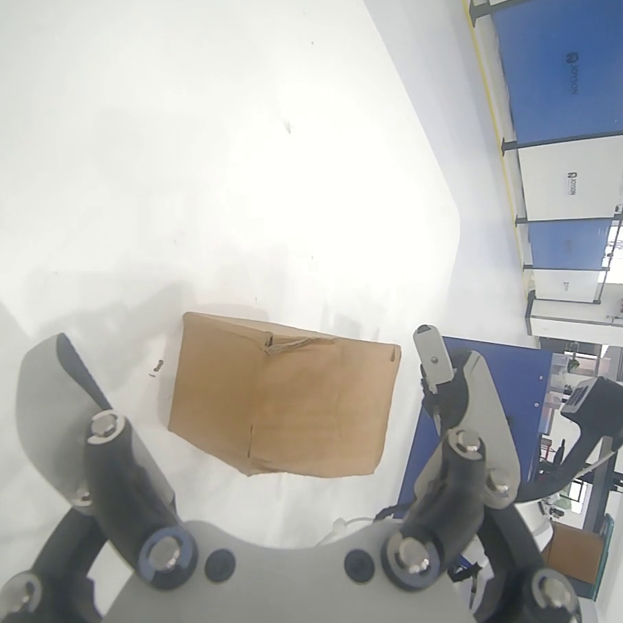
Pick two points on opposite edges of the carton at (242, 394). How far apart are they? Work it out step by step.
Physical size ≈ 14.6 cm
Edge pixels: (160, 380), (387, 421)
Size in pixels = √((387 - 160)² + (421 - 380)²) = 231 px
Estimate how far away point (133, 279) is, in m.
0.187
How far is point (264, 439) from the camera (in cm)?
16.2
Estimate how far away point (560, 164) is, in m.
3.256
